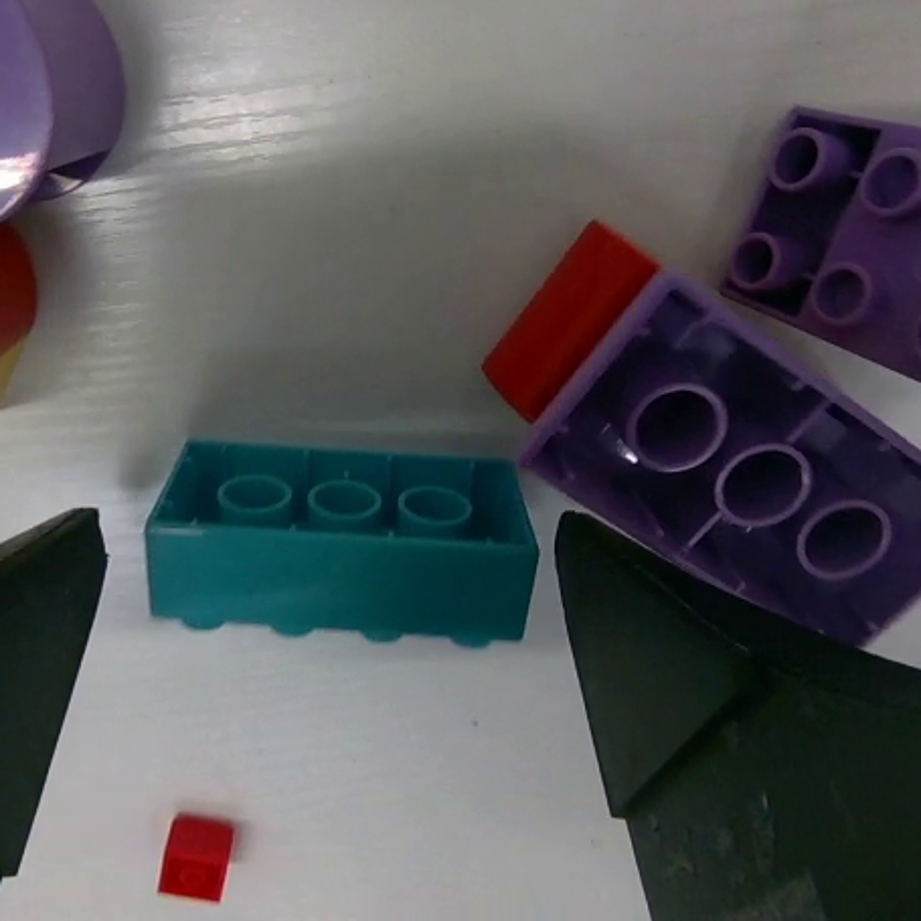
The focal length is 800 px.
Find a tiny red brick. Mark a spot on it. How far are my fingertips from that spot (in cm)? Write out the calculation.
Where the fingertips would meet: pixel (326, 531), depth ≈ 14.9 cm
Tiny red brick: pixel (199, 851), depth ≈ 19.1 cm
Forward = object depth - fingertip depth = 19.1 - 14.9 = 4.2 cm
Right of the fingertips ≈ -3.3 cm
Down from the fingertips ≈ 8.3 cm
Distance = sqrt(forward^2 + right^2 + down^2) = sqrt(4.2^2 + (-3.3)^2 + 8.3^2) = 9.9 cm
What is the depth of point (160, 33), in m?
0.124
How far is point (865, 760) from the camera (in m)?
0.058
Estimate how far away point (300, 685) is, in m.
0.178
